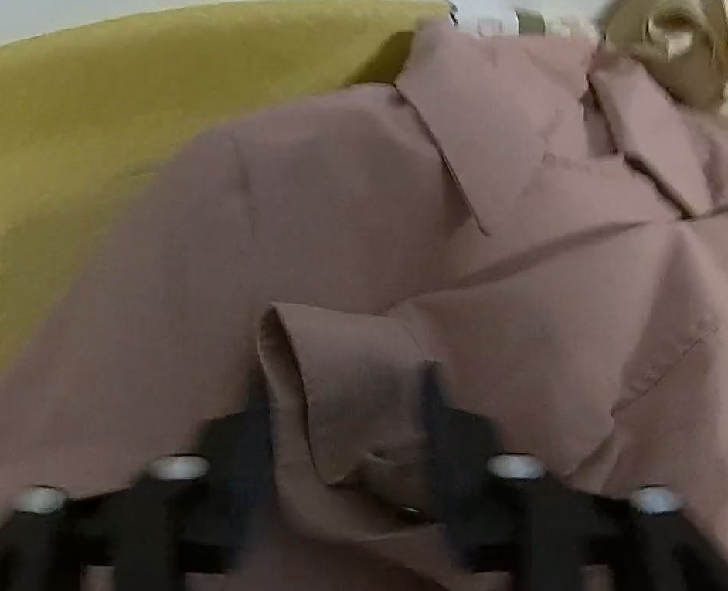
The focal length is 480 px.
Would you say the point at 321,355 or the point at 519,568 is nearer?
the point at 519,568

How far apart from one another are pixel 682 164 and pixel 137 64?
0.32 meters

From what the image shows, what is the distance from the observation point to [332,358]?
0.12m

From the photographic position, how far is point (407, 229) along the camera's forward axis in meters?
0.15

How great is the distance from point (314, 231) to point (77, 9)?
8.26 inches

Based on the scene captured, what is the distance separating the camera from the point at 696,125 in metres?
0.24

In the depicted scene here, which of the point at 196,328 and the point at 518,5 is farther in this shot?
the point at 518,5

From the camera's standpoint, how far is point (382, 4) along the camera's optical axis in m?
0.24

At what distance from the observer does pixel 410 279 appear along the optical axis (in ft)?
0.48

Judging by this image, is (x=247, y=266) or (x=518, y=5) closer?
(x=247, y=266)

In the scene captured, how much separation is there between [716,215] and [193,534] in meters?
0.28

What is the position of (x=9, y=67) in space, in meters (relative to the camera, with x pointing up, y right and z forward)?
(0.128, -0.207, 0.195)

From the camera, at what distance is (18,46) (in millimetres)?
193

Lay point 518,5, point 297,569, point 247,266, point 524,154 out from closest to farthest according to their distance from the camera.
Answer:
point 297,569, point 247,266, point 524,154, point 518,5

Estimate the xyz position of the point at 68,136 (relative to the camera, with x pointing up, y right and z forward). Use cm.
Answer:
(8.9, -17.1, 22.5)

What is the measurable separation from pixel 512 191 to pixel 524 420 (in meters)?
0.09

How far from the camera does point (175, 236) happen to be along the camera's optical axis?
0.14 m

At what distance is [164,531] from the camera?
2.42 inches

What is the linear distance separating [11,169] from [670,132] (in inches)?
15.14

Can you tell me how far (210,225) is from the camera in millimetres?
143

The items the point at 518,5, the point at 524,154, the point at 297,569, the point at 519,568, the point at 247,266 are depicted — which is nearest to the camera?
the point at 519,568

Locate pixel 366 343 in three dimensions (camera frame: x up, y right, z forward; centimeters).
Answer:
(-1.2, 0.1, 12.1)

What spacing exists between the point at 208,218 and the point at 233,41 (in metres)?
0.15
